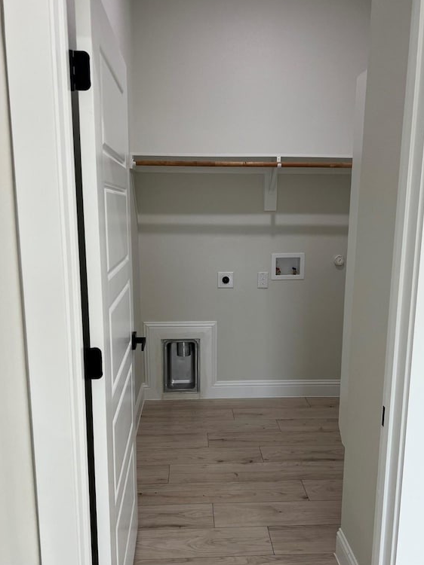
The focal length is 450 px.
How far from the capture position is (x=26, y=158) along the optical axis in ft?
3.00

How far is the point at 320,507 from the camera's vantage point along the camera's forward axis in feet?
7.13

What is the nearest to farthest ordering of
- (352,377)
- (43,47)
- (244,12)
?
(43,47)
(352,377)
(244,12)

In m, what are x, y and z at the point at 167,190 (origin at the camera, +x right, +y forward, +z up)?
(-0.31, 3.15, 0.64)

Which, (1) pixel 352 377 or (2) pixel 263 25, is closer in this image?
(1) pixel 352 377

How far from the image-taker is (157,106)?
3.06 meters

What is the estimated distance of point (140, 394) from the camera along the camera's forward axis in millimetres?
3180

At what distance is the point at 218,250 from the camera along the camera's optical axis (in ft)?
10.6

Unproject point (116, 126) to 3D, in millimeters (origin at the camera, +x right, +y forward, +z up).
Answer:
(-303, 1438, 494)

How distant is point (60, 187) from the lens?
0.94 metres

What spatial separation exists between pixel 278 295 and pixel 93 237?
91.7 inches

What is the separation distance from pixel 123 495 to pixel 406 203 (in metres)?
1.26

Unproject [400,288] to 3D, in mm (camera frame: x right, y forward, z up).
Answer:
(445, 1058, -15)

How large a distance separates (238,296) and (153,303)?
62 centimetres

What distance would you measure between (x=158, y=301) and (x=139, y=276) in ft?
0.73

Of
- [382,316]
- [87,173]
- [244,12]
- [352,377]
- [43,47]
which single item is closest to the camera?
[43,47]

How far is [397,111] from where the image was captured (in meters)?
1.38

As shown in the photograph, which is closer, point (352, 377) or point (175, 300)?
point (352, 377)

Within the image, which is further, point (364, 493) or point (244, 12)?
point (244, 12)

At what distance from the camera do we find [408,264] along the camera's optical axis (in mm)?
1032

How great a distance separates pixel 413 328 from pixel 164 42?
2.70m

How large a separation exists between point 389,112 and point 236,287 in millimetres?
1965

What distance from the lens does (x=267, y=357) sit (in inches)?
132
